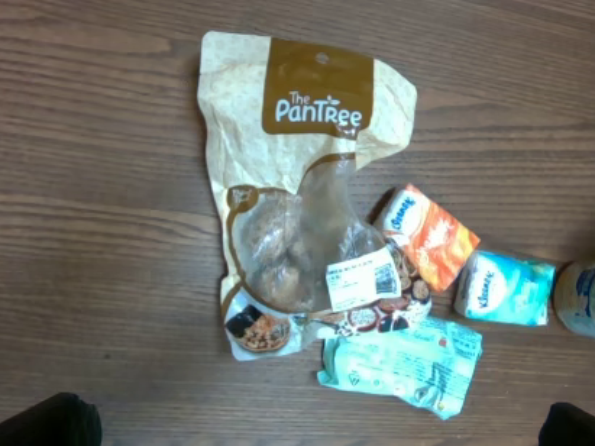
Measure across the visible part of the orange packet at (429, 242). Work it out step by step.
True span ~ 7.6 cm
Edges: (386, 206), (461, 268)
Span in pixels = sqrt((461 - 386)**2 + (268 - 206)**2) = 97 px
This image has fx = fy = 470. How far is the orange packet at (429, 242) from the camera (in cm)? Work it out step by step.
Depth = focal length * true span / span in pixels = 470 * 7.6 / 97 = 36.8 cm
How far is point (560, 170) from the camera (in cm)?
41.4
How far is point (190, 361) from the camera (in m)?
0.33
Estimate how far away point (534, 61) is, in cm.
40.9
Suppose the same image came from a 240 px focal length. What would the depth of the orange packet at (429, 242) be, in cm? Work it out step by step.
Depth = focal length * true span / span in pixels = 240 * 7.6 / 97 = 18.8 cm
